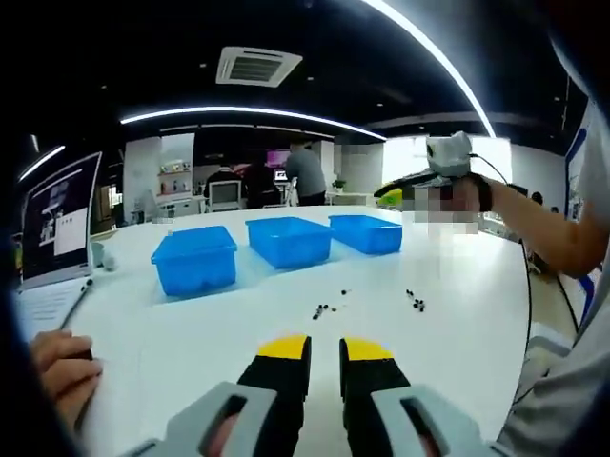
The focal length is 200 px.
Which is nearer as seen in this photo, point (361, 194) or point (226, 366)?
point (226, 366)

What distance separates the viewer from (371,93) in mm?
2564

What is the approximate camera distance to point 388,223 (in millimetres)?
473

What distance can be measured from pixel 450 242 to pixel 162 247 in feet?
2.334

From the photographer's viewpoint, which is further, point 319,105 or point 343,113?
point 343,113

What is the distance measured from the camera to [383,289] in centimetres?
25.7

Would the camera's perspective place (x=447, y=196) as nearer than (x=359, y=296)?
No

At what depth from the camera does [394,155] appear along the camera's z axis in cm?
437.6

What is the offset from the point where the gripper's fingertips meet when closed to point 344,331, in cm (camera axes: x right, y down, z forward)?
(2.7, 3.0, 5.4)

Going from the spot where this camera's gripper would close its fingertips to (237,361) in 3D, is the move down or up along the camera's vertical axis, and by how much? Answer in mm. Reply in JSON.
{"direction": "down", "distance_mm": 41}

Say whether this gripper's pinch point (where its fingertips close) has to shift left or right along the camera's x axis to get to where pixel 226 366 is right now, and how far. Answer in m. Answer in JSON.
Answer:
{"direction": "left", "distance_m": 0.070}

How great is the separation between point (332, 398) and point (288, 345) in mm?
60

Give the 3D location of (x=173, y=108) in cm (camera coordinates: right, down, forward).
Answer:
(-258.2, -247.8, 220.7)

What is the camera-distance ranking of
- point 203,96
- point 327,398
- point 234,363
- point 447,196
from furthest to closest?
point 203,96
point 447,196
point 234,363
point 327,398

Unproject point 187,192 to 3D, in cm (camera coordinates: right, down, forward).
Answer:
(-247.4, -101.8, 309.7)

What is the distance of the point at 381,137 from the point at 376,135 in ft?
0.539

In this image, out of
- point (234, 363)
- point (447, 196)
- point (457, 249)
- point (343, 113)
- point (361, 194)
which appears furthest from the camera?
point (361, 194)

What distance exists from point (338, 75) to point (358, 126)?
2.264 metres

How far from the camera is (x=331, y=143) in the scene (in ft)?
16.483

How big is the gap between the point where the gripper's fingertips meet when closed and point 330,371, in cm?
4.6

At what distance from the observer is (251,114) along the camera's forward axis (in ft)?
11.561

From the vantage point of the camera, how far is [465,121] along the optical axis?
2.718 metres

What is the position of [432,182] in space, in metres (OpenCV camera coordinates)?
(0.187, -0.106, 0.281)

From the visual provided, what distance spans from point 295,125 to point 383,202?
5032 millimetres

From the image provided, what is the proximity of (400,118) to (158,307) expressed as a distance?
4798mm

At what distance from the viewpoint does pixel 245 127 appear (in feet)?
13.418

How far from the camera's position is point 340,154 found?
508.5 cm
